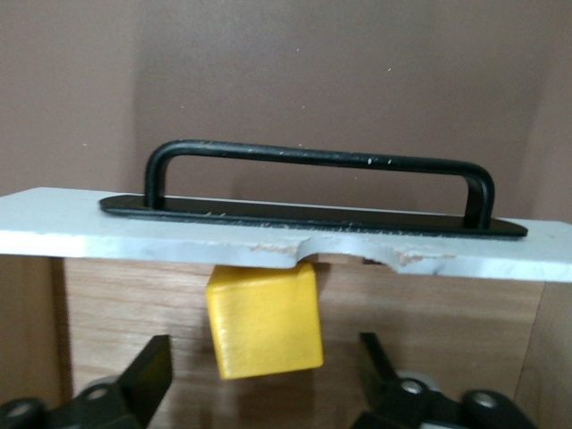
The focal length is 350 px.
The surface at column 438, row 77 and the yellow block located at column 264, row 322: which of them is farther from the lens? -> surface at column 438, row 77
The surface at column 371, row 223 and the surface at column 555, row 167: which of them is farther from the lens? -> surface at column 555, row 167
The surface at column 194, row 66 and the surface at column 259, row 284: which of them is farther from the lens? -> surface at column 194, row 66
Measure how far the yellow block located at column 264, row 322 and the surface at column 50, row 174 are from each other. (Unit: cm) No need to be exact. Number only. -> 26
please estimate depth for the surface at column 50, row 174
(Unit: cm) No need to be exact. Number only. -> 30
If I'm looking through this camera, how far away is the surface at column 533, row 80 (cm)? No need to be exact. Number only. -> 30
